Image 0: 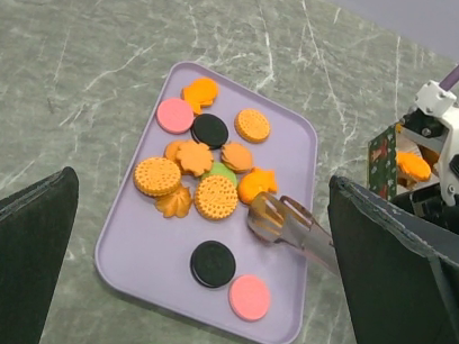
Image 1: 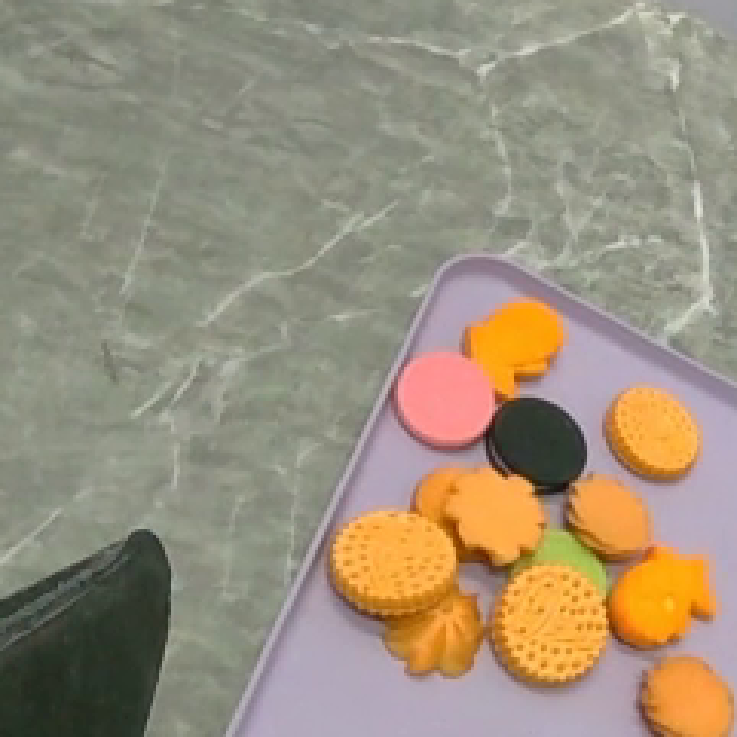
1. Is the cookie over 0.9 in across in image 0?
yes
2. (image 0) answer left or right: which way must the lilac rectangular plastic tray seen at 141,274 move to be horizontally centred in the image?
right
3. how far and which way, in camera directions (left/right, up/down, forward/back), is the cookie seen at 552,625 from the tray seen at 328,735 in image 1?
right by 3.1 in / up by 1.3 in / forward by 1.8 in
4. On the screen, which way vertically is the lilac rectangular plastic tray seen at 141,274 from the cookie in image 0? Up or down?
down
